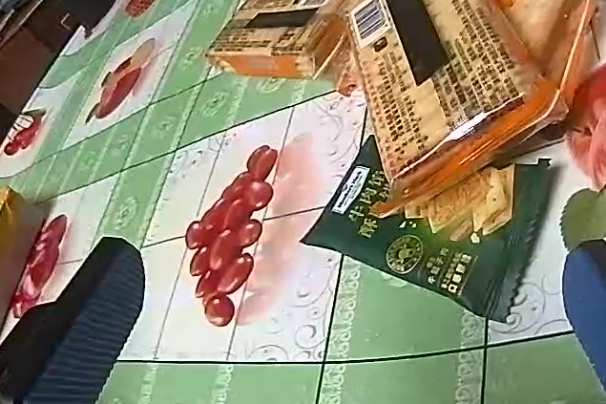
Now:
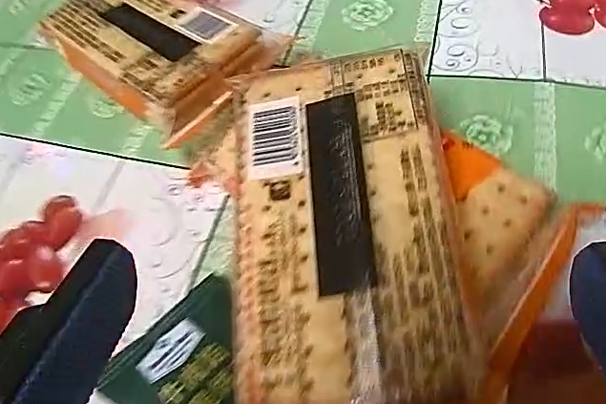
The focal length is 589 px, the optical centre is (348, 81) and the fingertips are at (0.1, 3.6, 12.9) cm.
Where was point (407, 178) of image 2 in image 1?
out of view
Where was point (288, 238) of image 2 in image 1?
[392, 65]
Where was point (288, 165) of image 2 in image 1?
[381, 29]
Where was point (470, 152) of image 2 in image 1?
out of view
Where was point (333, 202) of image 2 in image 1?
[413, 34]
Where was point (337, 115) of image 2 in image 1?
out of view
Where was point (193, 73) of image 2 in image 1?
[318, 25]
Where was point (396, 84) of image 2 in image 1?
out of view
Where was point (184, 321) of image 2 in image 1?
[355, 168]
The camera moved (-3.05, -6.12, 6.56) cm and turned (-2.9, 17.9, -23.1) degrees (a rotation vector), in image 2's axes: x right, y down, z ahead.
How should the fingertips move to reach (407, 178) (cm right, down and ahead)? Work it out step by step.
Same point in image 1: out of view, so can't triangulate
Depth by eye ≈ 14.5 cm
Right of the camera = (x - centre x) · depth / focal length = (407 - 348) · 14.5 / 589 = 1.5 cm
Down from the camera = (y - centre y) · depth / focal length = (178 - 81) · 14.5 / 589 = 2.4 cm
Offset = (right, down, depth) - fingertips = (1.5, 2.4, 14.5) - (0.1, 3.6, 12.9) = (1.4, -1.2, 1.6) cm
Would closing now pinch that exact spot? no
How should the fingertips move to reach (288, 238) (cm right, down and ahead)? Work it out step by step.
Same point in image 1: (392, 65)
Lens distortion: small
With the camera's turn undone = (392, 65) rotated by (2.9, -17.9, 23.1) degrees = (219, 16)
Shift in y = 16 - 238 = -222 px
Pixels from centre = 16 - 81 = -65 px
Depth = (focal length · move down - pixels from centre · move ahead) / shift = (589 · (-6.12) - (-65) · 6.56) / (-222) = (-3604.68 - (-426.4)) / (-222) = -3178.28 / (-222) = 14.3 cm
Right of the camera = (x - centre x) · depth / focal length = (288 - 348) · 14.3 / 589 = -1.5 cm
Down from the camera = (y - centre y) · depth / focal length = (238 - 81) · 14.3 / 589 = 3.8 cm
Offset = (right, down, depth) - fingertips = (-1.5, 3.8, 14.3) - (0.1, 3.6, 12.9) = (-1.6, 0.2, 1.4) cm
Would closing now pinch that exact spot? maybe
